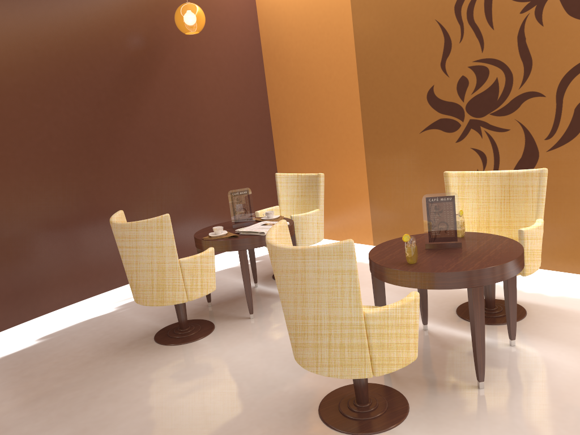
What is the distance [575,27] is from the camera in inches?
140

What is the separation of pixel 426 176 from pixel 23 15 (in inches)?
153

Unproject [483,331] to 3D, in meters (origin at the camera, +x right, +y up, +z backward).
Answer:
(1.02, -0.60, -2.63)

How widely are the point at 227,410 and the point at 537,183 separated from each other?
2.50m

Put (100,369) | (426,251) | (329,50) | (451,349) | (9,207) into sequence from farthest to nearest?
(329,50) > (9,207) > (100,369) > (451,349) > (426,251)

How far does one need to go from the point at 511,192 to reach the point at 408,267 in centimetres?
146

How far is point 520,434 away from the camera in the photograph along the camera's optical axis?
90.9 inches

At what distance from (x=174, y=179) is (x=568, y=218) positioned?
382 centimetres

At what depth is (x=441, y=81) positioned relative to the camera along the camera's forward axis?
14.6 feet

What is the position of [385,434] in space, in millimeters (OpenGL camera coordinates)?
(461, -1049, -2425)

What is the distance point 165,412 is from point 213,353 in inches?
28.5

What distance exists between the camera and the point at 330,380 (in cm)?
298

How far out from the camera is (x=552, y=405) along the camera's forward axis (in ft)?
8.15

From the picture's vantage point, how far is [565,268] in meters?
3.97

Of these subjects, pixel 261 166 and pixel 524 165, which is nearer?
pixel 524 165

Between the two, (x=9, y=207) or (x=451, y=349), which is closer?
(x=451, y=349)

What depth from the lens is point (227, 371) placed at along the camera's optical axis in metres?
3.25

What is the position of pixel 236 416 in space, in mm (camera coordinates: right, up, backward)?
(-291, -1084, -2734)

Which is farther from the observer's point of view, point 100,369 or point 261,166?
point 261,166

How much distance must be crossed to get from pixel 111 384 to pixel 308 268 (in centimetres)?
186

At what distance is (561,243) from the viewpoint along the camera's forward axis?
395cm

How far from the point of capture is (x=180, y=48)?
216 inches

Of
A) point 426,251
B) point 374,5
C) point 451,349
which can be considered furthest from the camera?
point 374,5
